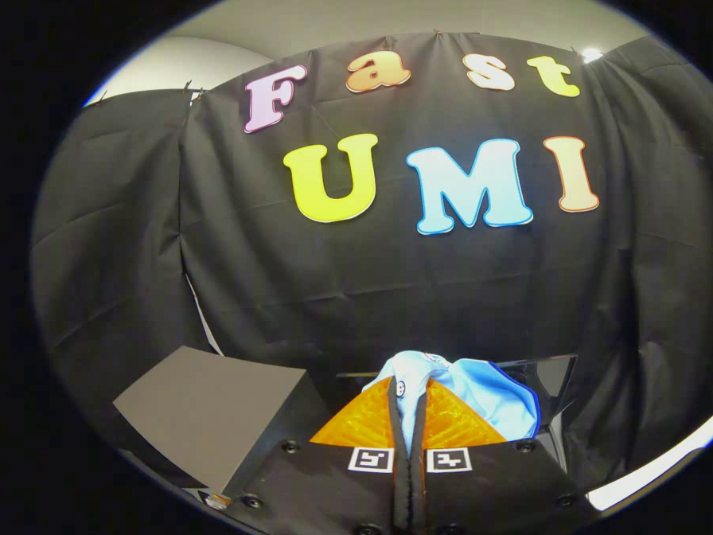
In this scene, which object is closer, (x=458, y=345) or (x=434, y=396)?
(x=434, y=396)

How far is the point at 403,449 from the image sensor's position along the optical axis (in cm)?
6.6

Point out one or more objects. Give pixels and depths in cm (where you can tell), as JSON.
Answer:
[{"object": "dark grey box-like block", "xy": [215, 411], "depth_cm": 29.5}, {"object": "dark see-through panel", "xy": [553, 379]}, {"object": "black cloth wall", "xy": [406, 279], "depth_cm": 83.6}]

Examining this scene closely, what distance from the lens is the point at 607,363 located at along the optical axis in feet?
2.085

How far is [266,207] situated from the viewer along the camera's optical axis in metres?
0.863

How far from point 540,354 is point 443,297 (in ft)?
1.594

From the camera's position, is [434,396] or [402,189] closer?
[434,396]

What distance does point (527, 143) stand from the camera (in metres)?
0.596

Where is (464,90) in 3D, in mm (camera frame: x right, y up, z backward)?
(307, 683, -613)

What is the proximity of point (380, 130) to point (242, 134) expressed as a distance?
53.0cm

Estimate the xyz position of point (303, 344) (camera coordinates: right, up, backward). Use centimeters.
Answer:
(-21.9, -33.9, -97.4)

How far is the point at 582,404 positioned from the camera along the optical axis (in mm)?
709

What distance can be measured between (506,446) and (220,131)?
1.169 meters

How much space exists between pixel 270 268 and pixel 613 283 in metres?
1.261

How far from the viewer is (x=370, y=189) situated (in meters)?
0.801

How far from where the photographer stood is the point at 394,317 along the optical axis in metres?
0.880

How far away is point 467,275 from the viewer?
2.517 feet

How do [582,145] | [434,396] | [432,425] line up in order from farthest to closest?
[582,145], [434,396], [432,425]
